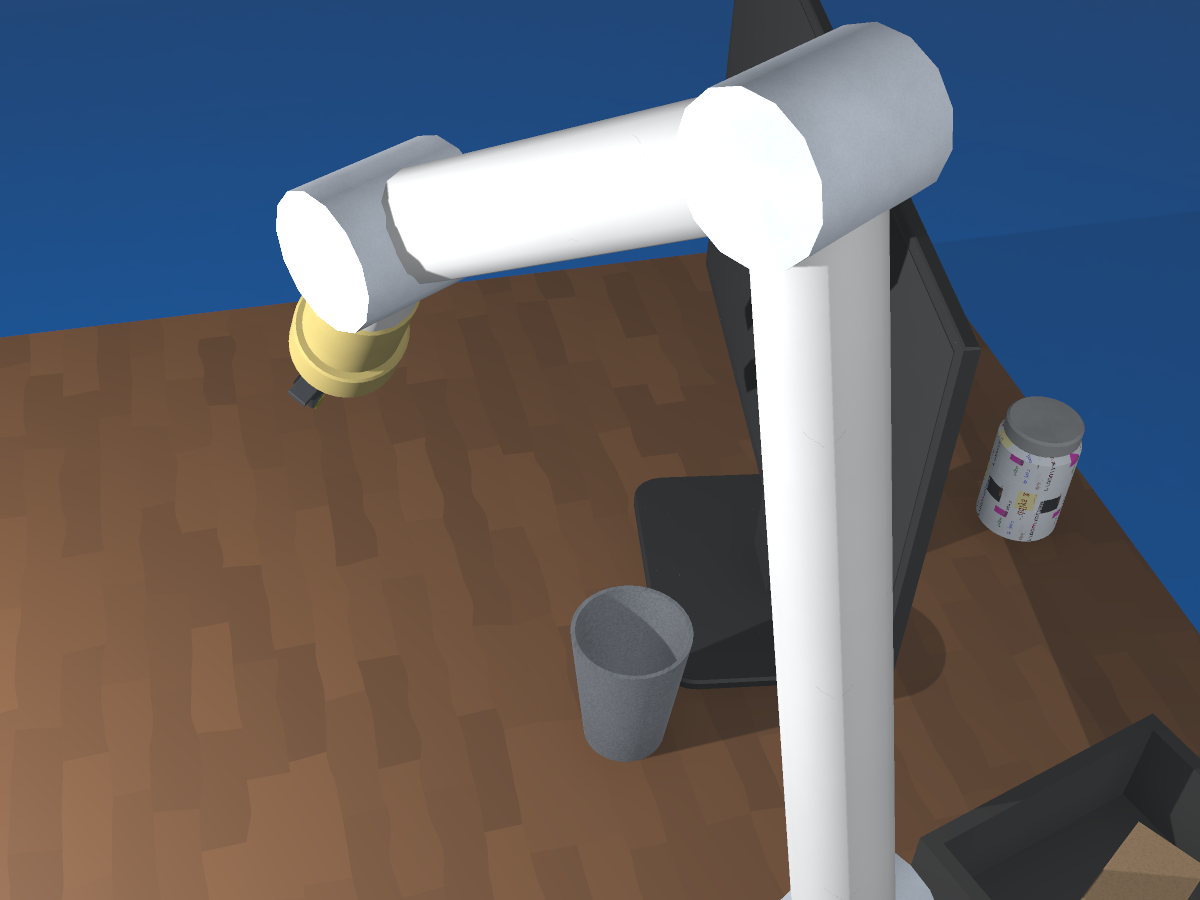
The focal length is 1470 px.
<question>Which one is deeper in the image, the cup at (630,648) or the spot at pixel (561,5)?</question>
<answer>spot at pixel (561,5)</answer>
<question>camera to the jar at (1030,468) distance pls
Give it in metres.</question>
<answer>1.142</answer>
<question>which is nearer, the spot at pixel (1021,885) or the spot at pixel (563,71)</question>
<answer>spot at pixel (1021,885)</answer>
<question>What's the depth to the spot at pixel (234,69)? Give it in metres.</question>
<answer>3.548</answer>
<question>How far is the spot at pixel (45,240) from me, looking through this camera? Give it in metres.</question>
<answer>2.986</answer>
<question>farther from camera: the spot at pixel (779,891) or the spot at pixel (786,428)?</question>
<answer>spot at pixel (779,891)</answer>
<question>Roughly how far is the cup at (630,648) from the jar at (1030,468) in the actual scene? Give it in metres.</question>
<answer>0.355</answer>
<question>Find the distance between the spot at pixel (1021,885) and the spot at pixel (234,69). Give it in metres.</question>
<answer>3.083</answer>
